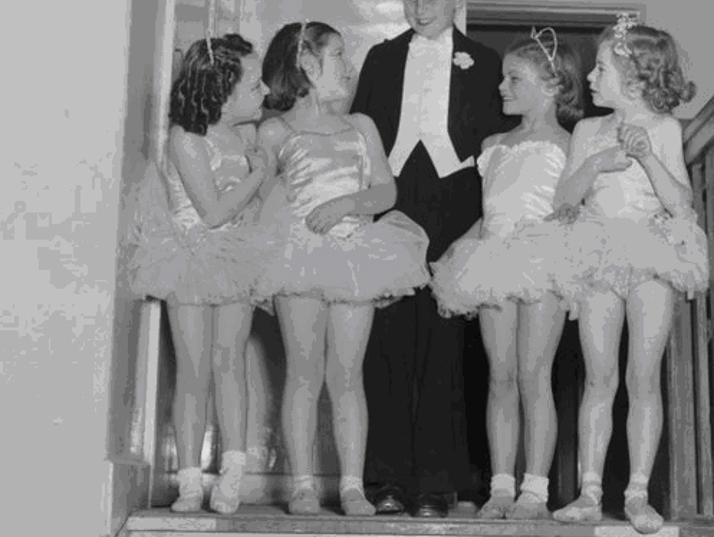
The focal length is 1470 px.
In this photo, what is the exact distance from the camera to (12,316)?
9.45ft

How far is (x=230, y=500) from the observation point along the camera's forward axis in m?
3.13

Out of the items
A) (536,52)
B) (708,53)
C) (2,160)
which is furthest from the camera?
(708,53)

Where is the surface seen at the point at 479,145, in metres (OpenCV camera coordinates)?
(0.30, -0.30, 3.57)

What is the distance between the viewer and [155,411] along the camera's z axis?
340 cm

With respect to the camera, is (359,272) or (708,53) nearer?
(359,272)

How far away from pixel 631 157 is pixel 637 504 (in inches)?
28.9

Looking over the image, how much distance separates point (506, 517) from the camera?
312 cm

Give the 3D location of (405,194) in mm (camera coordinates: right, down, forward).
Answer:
(118, -179, 3546)

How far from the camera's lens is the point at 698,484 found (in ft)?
11.3

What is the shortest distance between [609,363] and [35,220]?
1.23m

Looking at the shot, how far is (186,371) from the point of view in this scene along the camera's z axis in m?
3.24

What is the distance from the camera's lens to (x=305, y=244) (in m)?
3.20

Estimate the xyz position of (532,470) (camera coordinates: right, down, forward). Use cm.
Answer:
(38, 44, 319)

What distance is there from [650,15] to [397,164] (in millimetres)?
1856

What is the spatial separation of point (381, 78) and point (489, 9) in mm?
1650

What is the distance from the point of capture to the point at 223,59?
3.37 metres

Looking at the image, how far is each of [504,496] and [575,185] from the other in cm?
69

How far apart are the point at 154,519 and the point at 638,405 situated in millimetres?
1030

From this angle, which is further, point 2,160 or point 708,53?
point 708,53

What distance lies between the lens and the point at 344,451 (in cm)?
319

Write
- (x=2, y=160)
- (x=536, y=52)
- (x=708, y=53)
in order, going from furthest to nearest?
(x=708, y=53)
(x=536, y=52)
(x=2, y=160)

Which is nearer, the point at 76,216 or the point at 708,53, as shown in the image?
the point at 76,216
